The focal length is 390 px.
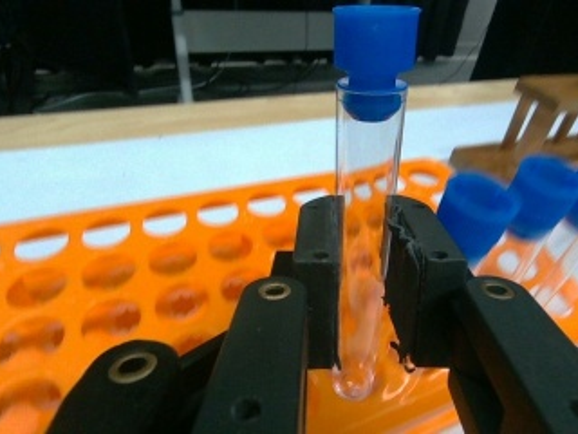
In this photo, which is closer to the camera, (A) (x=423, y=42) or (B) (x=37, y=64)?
(B) (x=37, y=64)

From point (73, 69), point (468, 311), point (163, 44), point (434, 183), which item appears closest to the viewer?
point (468, 311)

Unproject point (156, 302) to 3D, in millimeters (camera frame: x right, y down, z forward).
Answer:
(-46, 30, 141)

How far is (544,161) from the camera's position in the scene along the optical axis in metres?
0.096

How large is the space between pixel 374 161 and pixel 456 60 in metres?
2.897

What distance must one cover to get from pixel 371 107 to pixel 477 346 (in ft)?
0.142

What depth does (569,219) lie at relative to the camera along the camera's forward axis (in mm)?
108

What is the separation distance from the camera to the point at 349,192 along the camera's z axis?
0.075 meters

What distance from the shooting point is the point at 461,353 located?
2.80 inches

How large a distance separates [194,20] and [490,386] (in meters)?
1.670

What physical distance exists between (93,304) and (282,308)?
0.325ft

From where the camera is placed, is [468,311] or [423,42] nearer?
[468,311]

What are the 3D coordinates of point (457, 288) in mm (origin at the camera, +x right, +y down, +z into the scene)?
(32, 14, 72)

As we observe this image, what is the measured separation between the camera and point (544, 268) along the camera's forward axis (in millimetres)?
124

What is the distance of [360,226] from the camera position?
0.077 m

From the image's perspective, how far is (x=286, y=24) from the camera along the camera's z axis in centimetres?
160.8

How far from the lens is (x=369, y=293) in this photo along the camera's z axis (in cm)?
8.5

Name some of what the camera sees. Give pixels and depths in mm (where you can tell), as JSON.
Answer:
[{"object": "clear test tube", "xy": [369, 217]}, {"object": "orange rack", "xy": [78, 290], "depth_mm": 144}, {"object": "blue cap", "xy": [376, 46], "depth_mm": 61}]
